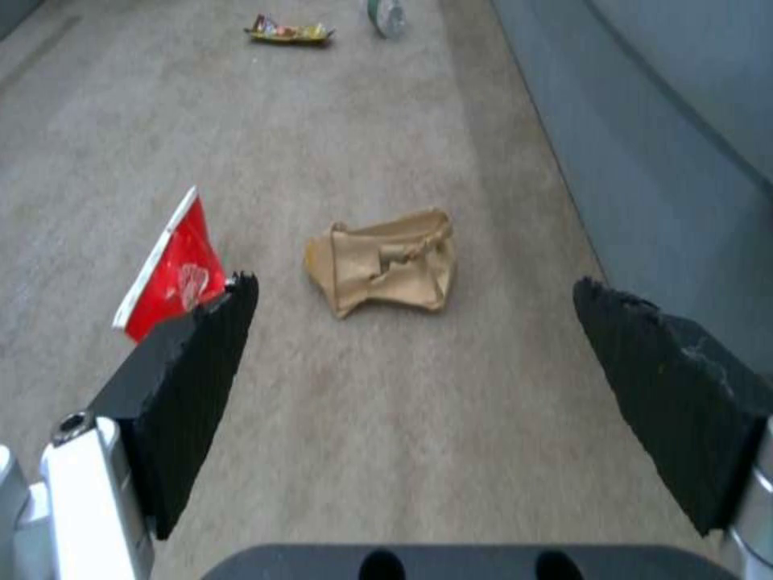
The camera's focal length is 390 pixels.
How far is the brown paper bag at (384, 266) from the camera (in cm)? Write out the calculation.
Real size ~ 16.3 cm
Opposite edges: (312, 277), (455, 256)
Size in the image = sqrt((455 - 312)**2 + (277 - 256)**2) = 145 px
Distance from the camera = focal length * real size / size in the image = 390 * 16.3 / 145 = 43.8 cm
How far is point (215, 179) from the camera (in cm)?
61.4
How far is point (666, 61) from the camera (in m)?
0.305
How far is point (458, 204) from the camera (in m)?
0.544
